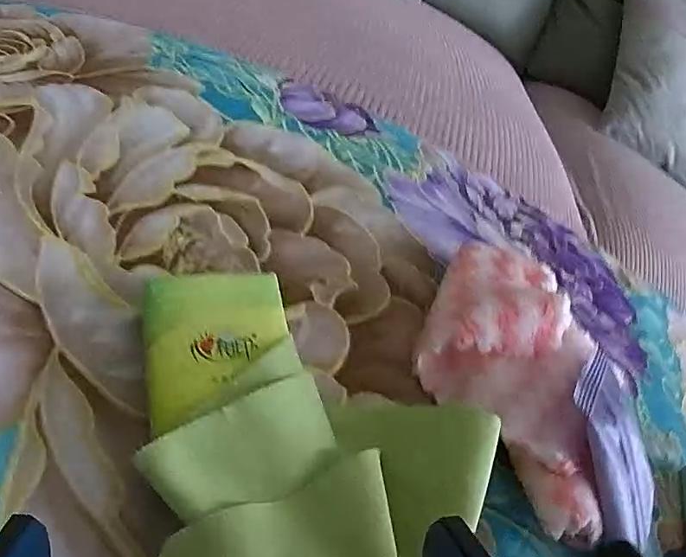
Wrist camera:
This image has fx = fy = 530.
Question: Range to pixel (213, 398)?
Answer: 5.7 inches

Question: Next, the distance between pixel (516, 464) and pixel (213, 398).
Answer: 4.5 inches

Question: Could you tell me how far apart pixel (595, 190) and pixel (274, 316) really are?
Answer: 20.4 inches

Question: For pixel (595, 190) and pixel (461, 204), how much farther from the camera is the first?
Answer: 9.4 inches

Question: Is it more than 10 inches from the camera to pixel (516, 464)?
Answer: No

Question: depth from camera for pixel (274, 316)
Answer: 6.8 inches

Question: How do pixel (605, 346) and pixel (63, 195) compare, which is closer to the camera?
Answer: Pixel (63, 195)

